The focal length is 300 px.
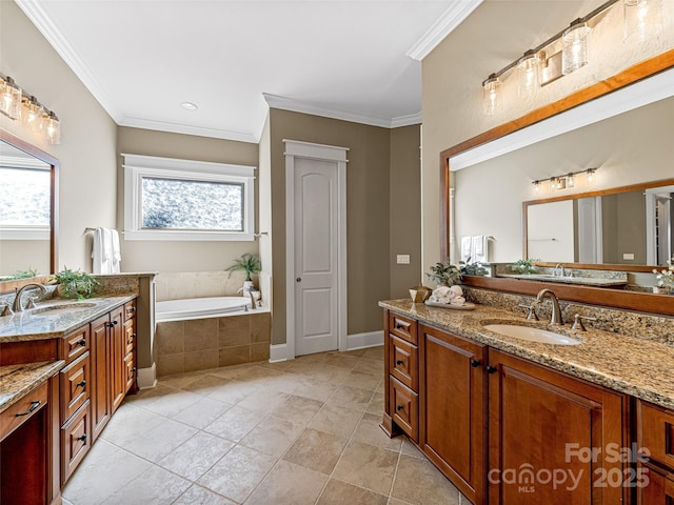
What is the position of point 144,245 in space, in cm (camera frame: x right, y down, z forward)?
(-250, -9, 385)

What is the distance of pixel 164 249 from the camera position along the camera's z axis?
3.93 metres

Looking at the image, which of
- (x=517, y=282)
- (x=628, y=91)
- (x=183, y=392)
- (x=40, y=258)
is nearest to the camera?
(x=628, y=91)

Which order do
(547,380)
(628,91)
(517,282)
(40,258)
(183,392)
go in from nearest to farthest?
(547,380), (628,91), (517,282), (40,258), (183,392)

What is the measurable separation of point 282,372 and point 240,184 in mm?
2724

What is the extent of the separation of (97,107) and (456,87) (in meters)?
3.46

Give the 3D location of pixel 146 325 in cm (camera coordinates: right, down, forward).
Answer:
(-168, 65, 263)

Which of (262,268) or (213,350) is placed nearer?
(213,350)

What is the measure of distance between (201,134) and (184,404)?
3.37m

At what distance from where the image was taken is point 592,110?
52.7 inches

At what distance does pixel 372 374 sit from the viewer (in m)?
2.90

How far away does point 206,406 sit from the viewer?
2.31 m

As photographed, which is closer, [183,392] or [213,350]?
[183,392]

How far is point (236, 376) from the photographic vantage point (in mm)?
2869

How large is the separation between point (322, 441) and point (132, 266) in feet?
10.9

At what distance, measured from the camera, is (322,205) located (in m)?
3.45

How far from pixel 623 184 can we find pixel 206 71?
3.13 m

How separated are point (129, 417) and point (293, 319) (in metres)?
1.59

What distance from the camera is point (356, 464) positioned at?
1.69 meters

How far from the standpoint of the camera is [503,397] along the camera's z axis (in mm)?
1156

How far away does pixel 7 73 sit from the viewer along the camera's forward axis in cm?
181

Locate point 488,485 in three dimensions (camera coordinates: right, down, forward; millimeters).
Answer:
(628, 969, 1232)

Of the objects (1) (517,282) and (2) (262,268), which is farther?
(2) (262,268)
